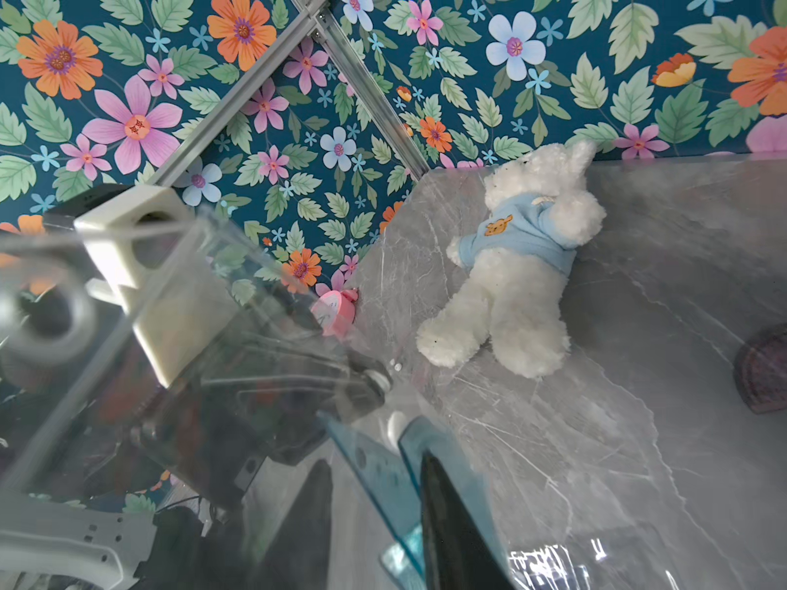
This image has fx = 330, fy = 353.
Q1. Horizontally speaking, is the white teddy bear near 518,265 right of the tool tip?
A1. Yes

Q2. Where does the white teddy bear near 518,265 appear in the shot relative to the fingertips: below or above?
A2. Above

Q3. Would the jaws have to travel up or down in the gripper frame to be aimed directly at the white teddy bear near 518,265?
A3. down

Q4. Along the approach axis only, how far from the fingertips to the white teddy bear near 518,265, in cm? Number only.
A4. 27.4

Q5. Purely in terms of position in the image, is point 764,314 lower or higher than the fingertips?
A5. Higher

